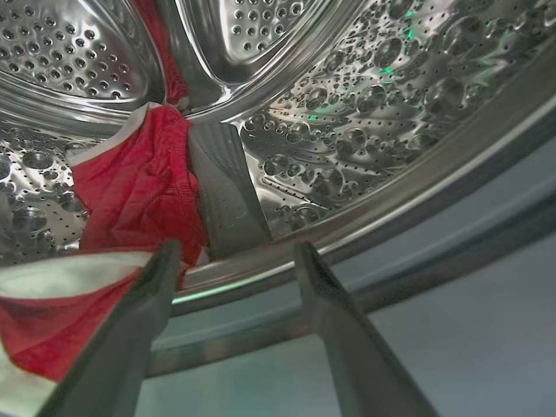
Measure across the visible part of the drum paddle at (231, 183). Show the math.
Physical size ≈ 5.2 cm
Edge pixels: (199, 191), (250, 179)
Size in the image = √((250 - 199)² + (191 - 179)²) = 52 px
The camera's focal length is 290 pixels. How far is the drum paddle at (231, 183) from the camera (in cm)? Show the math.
Depth = focal length · physical size / size in the image = 290 · 5.2 / 52 = 29.0 cm
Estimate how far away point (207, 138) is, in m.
0.31
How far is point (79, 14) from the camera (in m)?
0.25
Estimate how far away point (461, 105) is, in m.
0.22
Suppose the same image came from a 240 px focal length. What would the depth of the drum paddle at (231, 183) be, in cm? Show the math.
Depth = focal length · physical size / size in the image = 240 · 5.2 / 52 = 24.0 cm
